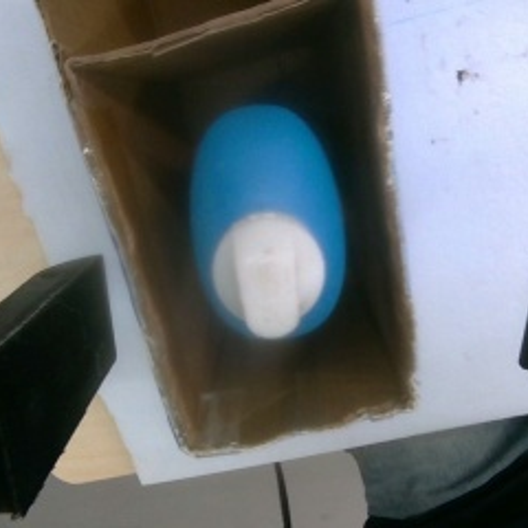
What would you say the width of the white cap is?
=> Somewhere near 3.2 cm.
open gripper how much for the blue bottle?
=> Around 5.0 cm across.
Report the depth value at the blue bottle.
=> Roughly 14.4 cm from the viewpoint.
